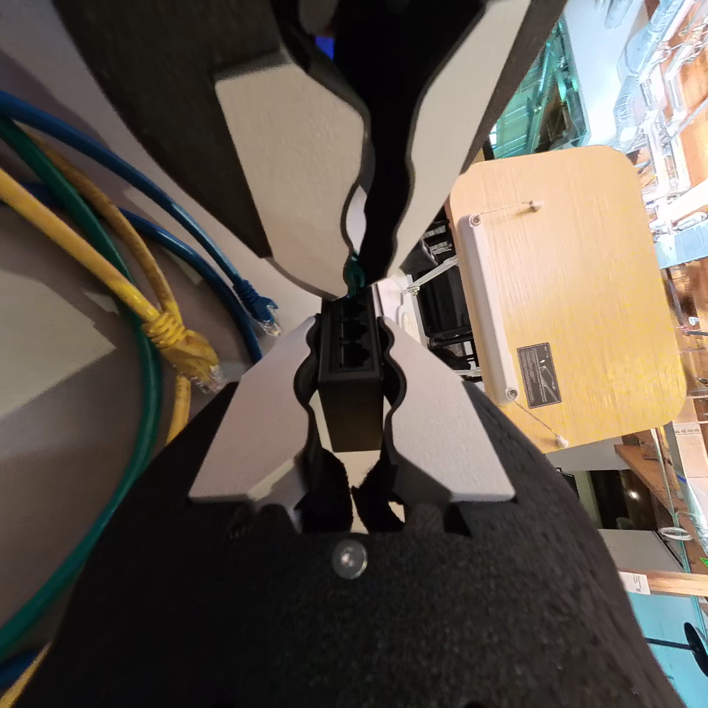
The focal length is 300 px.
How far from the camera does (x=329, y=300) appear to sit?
4.93 inches

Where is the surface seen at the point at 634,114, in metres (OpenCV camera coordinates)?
(3.463, -2.957, 3.673)

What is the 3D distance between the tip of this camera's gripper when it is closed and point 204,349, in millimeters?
69

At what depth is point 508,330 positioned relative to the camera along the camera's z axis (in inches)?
13.36

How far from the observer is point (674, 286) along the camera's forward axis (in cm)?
407.4

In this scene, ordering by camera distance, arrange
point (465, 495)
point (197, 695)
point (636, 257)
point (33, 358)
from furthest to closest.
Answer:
point (636, 257) → point (33, 358) → point (465, 495) → point (197, 695)

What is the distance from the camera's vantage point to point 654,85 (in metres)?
3.434

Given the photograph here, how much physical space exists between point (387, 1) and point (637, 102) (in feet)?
18.969

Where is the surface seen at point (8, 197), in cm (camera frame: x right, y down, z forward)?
(-9.3, -4.2, 8.0)

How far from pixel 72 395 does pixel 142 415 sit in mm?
22

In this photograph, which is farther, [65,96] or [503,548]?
[65,96]

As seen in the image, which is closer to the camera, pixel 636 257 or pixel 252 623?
pixel 252 623

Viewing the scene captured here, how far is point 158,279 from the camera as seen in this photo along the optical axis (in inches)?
4.94

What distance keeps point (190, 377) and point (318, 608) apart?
107mm

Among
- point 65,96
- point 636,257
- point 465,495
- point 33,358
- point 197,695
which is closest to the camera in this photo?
point 197,695

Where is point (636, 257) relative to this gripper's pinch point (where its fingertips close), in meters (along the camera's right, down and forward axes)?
(0.336, -0.099, 0.200)

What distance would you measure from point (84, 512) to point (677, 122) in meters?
5.721

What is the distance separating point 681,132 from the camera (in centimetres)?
333.2

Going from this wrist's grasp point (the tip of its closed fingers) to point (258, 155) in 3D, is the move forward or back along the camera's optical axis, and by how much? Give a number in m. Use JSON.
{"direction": "back", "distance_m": 0.097}

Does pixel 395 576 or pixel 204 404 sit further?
pixel 204 404

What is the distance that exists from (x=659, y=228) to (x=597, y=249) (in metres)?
4.789

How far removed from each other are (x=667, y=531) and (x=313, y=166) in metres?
7.646

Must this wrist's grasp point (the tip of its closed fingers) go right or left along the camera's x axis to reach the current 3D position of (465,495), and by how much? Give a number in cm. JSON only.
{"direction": "right", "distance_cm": 2.4}

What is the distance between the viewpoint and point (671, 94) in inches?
133.35

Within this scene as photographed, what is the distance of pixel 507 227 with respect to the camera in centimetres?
34.5

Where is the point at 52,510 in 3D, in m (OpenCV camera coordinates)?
(-0.093, 0.048, 0.091)

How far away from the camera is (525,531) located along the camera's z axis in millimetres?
57
